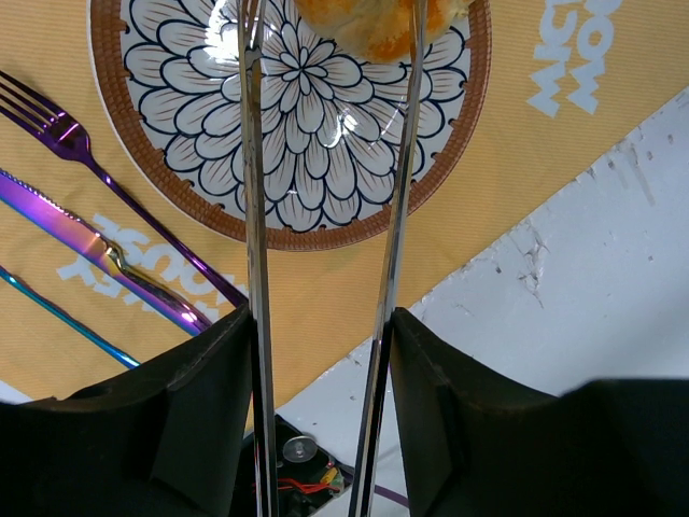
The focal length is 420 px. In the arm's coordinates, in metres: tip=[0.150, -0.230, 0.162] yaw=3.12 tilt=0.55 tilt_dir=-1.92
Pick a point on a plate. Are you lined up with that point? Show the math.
Plate: pixel (292, 120)
Going straight down, the gripper lands at: (294, 222)
Offset right in the image ≈ 0.002 m
Offset up in the image ≈ 0.059 m
Image right, in the arm's axes = (cos(yaw), sin(yaw)) = (cos(3.12), sin(3.12)) = (-1.000, 0.022)
Image up, in the arm's axes = (-sin(yaw), cos(yaw)) = (-0.022, -1.000)
Move = offset right · image right + offset up · image up = 0.002 · (-1.000, 0.022) + 0.059 · (-0.022, -1.000) = (-0.003, -0.059) m
Goal = tip + move = (0.150, -0.230) + (-0.003, -0.059) = (0.147, -0.289) m
Distance to move = √((-0.003)² + (-0.059)²) = 0.059 m
Lined up (within 0.02 m)? 0.059 ≥ 0.02, so no
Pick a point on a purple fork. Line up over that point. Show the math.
Purple fork: pixel (75, 151)
Going straight down, the gripper lands at: (294, 222)
Offset right in the image ≈ -0.126 m
Offset up in the image ≈ 0.042 m
Image right, in the arm's axes = (cos(yaw), sin(yaw)) = (cos(3.12), sin(3.12)) = (-1.000, 0.022)
Image up, in the arm's axes = (-sin(yaw), cos(yaw)) = (-0.022, -1.000)
Move = offset right · image right + offset up · image up = -0.126 · (-1.000, 0.022) + 0.042 · (-0.022, -1.000) = (0.125, -0.045) m
Goal = tip + move = (0.150, -0.230) + (0.125, -0.045) = (0.275, -0.275) m
Distance to move = √(0.125² + (-0.045)²) = 0.133 m
Lined up to begin with (within 0.02 m)? 0.133 ≥ 0.02, so no
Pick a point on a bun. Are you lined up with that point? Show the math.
Bun: pixel (373, 23)
Going straight down, the gripper lands at: (294, 222)
Offset right in the image ≈ 0.040 m
Offset up in the image ≈ 0.107 m
Image right, in the arm's axes = (cos(yaw), sin(yaw)) = (cos(3.12), sin(3.12)) = (-1.000, 0.022)
Image up, in the arm's axes = (-sin(yaw), cos(yaw)) = (-0.022, -1.000)
Move = offset right · image right + offset up · image up = 0.040 · (-1.000, 0.022) + 0.107 · (-0.022, -1.000) = (-0.042, -0.106) m
Goal = tip + move = (0.150, -0.230) + (-0.042, -0.106) = (0.108, -0.336) m
Distance to move = √((-0.042)² + (-0.106)²) = 0.114 m
Lined up (within 0.02 m)? 0.114 ≥ 0.02, so no
